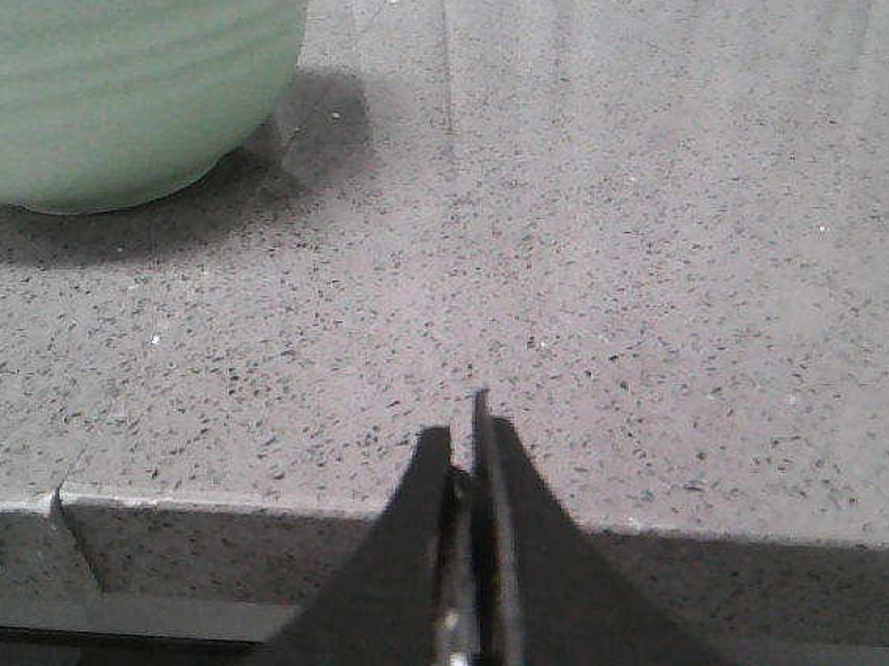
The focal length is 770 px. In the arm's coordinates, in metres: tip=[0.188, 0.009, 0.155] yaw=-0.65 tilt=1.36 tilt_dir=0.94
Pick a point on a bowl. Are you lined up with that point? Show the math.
Bowl: pixel (113, 54)
Spot straight below the gripper: below the image
Error right in the image ≈ -0.101 m
Error up in the image ≈ 0.144 m
Image right, in the arm's axes = (cos(yaw), sin(yaw)) = (cos(-0.65), sin(-0.65)) = (0.796, -0.605)
Image up, in the arm's axes = (-sin(yaw), cos(yaw)) = (0.605, 0.796)
Move = error right × image right + error up × image up = -0.101 × (0.796, -0.605) + 0.144 × (0.605, 0.796) = (0.007, 0.176) m
Goal = tip + move = (0.188, 0.009) + (0.007, 0.176) = (0.195, 0.185) m
Length of the move = √(0.007² + 0.176²) = 0.176 m
Lined up (within 0.02 m)? 0.176 ≥ 0.02, so no
